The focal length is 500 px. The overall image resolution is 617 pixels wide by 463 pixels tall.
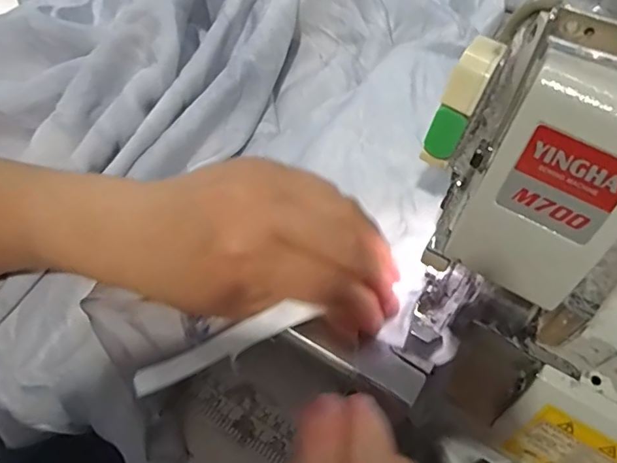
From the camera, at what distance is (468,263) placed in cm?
19.6

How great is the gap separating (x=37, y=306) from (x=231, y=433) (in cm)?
15.9

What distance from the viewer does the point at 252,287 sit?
0.685 feet

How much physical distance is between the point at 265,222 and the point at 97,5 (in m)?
0.38

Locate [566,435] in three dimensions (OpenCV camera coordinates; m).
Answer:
(0.130, 0.103, 0.244)

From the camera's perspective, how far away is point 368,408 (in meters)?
0.21

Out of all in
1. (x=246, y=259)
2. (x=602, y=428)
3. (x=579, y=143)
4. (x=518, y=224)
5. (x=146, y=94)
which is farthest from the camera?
(x=146, y=94)

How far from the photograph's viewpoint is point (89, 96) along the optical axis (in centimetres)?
38.2

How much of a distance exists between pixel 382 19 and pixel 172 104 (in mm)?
174

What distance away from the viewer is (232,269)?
20.3 cm

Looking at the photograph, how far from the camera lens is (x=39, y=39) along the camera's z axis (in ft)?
1.34

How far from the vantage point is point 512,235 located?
0.17 metres

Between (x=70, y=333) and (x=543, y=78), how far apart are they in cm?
33.5

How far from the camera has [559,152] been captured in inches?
5.85

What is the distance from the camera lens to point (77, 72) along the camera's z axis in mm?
389

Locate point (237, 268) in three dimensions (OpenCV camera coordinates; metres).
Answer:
(-0.028, 0.015, 0.202)

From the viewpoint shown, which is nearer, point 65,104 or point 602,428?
point 602,428

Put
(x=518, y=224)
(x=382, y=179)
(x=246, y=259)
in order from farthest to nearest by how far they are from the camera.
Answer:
(x=382, y=179)
(x=246, y=259)
(x=518, y=224)

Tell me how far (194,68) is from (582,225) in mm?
310

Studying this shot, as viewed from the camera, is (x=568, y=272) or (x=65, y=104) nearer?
(x=568, y=272)

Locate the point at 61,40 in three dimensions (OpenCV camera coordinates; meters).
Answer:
(-0.190, -0.148, 0.403)

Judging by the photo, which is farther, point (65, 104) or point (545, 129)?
point (65, 104)

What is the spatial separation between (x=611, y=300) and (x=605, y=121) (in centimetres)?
8.6
